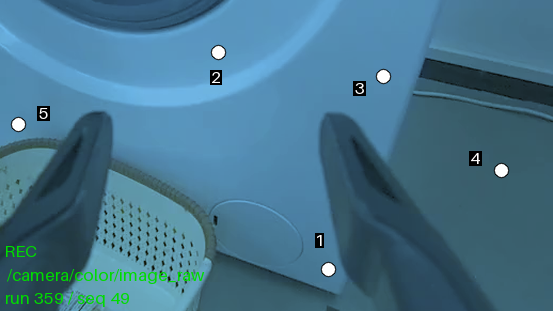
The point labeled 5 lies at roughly 63.1 cm from the camera.
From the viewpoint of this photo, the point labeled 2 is 49.0 cm away.
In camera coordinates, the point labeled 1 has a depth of 63.1 cm.
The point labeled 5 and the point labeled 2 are 31.4 cm apart.
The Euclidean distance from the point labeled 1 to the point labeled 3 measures 27.6 cm.
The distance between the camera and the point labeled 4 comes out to 88.8 cm.
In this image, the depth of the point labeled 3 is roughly 43.8 cm.
